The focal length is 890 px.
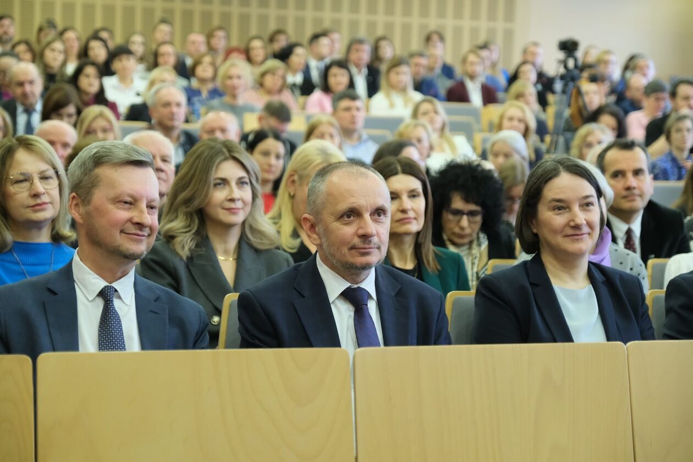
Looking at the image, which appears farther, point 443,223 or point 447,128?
point 447,128

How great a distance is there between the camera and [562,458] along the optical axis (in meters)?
1.84

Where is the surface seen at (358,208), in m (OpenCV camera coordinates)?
(0.03, -0.06, 2.33)

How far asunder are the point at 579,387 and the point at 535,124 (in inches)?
222

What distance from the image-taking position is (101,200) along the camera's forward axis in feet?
7.47

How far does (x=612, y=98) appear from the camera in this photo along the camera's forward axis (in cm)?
938

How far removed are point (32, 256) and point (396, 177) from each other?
135 centimetres

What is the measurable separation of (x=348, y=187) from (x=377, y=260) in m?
0.21

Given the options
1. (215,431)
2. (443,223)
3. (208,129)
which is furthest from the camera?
(208,129)

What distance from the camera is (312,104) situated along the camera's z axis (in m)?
7.89

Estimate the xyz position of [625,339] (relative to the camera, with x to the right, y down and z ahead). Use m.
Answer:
(0.80, 0.31, 2.54)

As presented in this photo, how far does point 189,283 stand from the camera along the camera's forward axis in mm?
3006

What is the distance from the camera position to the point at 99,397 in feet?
5.54

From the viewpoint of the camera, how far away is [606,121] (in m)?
6.59

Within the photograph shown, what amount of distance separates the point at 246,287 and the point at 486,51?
766cm

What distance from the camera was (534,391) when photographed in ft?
6.09

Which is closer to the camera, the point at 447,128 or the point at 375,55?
the point at 447,128

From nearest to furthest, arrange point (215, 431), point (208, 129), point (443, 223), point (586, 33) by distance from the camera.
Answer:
point (215, 431) → point (443, 223) → point (208, 129) → point (586, 33)

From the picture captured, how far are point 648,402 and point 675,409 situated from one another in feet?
0.22

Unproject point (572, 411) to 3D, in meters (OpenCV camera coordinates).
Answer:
(0.48, 0.38, 1.86)

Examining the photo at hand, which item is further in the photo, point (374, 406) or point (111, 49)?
point (111, 49)

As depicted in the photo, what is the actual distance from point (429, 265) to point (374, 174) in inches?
37.3

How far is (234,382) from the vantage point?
5.69 feet
